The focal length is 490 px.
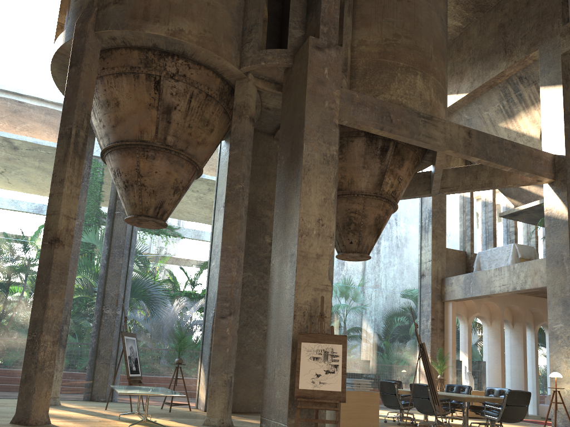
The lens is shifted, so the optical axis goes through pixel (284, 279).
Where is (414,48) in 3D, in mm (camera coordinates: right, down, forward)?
(2726, -4870, 10305)

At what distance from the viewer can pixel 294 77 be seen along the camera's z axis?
8532 millimetres

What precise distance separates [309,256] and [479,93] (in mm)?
10152

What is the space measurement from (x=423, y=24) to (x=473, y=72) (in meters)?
4.70

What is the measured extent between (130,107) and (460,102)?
10.5m

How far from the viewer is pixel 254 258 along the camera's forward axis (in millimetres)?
10976

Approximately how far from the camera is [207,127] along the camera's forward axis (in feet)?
31.0

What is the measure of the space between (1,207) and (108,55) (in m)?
38.6

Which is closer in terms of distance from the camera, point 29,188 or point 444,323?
point 444,323

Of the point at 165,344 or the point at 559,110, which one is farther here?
the point at 165,344

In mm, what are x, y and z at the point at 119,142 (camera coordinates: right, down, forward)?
(-3043, -2520, 8990)

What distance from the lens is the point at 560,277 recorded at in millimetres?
10955

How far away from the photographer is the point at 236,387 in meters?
10.7

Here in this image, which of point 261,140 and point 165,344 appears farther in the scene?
point 165,344

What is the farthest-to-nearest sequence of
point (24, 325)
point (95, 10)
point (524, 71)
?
1. point (24, 325)
2. point (524, 71)
3. point (95, 10)

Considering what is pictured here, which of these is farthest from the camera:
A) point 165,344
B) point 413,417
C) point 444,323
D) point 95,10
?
point 165,344

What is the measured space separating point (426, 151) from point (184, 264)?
4331 cm

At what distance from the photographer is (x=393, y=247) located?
59.0 m

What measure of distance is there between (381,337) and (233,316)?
50580 mm

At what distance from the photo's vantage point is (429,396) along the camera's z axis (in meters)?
9.16

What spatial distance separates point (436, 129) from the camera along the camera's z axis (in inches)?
399

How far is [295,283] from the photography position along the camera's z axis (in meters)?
7.38

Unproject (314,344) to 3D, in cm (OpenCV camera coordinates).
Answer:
(42, 93, 692)
